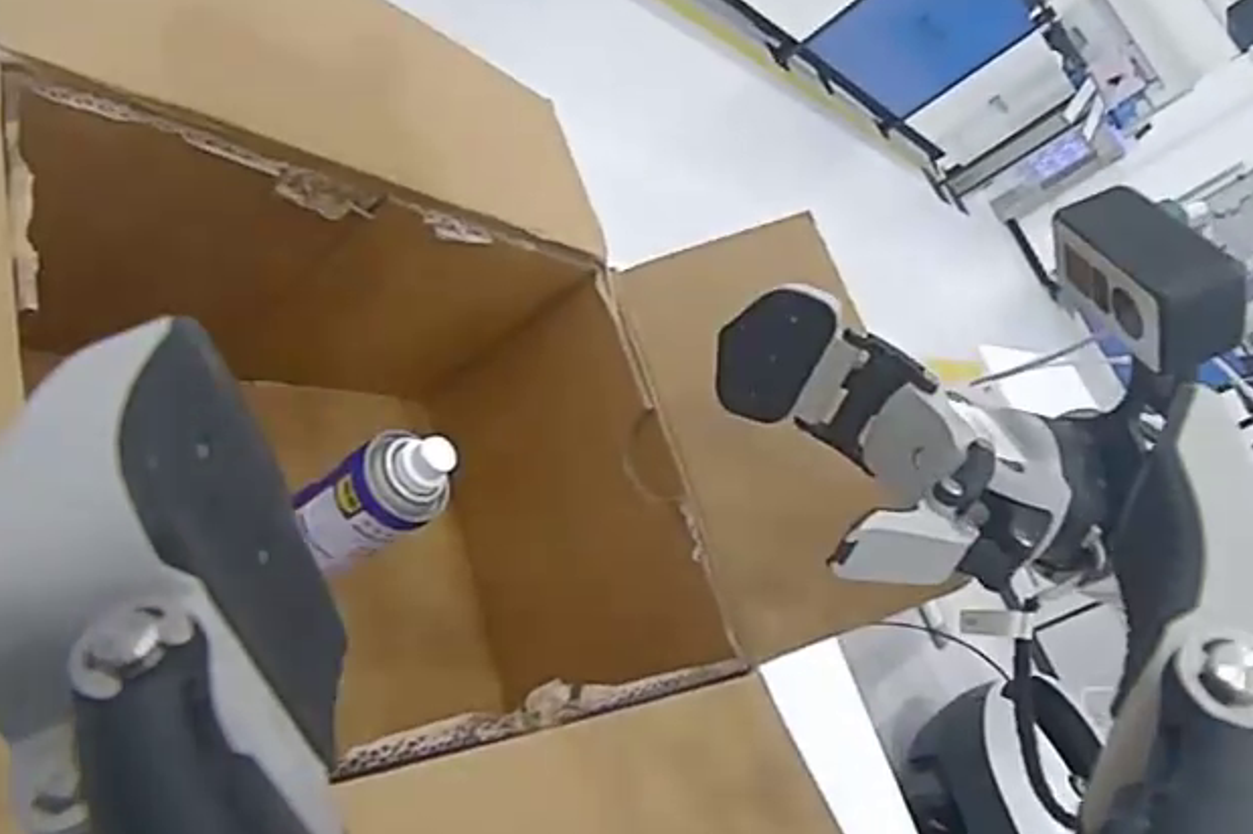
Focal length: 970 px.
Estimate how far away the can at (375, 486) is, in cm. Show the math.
True span ~ 4.4 cm
Endpoints: (356, 451), (403, 538)
Span in pixels = sqrt((403 - 356)**2 + (538 - 451)**2) = 99 px
Distance = focal length * true span / span in pixels = 970 * 4.4 / 99 = 43.1 cm
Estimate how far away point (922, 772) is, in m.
1.980
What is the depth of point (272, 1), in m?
0.405
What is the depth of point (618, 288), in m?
0.532
